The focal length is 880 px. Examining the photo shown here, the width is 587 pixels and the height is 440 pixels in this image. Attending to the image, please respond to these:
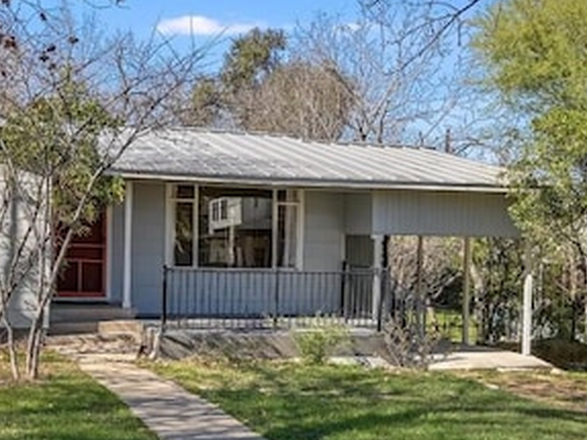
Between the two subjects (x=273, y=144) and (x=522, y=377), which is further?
(x=273, y=144)

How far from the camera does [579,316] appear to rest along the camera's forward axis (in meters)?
17.2

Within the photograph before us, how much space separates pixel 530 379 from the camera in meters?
12.3

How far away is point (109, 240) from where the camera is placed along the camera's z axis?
1389cm

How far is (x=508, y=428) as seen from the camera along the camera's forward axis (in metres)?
7.94

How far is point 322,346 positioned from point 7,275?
14.0 ft

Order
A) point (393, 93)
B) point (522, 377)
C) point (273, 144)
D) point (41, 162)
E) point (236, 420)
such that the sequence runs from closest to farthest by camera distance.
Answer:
point (236, 420), point (41, 162), point (522, 377), point (273, 144), point (393, 93)

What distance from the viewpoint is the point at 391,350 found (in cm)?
1288

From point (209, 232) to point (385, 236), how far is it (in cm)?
292

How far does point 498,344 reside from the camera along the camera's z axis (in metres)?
17.7

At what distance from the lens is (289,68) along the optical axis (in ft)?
105

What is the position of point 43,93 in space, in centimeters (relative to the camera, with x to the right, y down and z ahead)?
(-282, -143, 976)

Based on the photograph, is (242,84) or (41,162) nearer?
(41,162)

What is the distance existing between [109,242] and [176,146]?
209cm

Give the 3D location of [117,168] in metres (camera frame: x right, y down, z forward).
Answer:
(-2.49, -0.72, 12.25)

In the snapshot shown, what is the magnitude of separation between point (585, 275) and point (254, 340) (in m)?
5.29

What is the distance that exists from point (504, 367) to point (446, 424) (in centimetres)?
567

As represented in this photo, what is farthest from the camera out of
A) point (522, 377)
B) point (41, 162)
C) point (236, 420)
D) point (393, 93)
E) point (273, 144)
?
point (393, 93)

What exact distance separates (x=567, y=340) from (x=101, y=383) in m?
10.9

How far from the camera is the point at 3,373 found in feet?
31.0

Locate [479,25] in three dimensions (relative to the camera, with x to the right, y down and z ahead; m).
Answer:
(3.23, -3.40, 15.76)

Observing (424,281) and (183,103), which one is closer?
(183,103)

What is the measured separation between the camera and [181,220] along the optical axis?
1451 centimetres
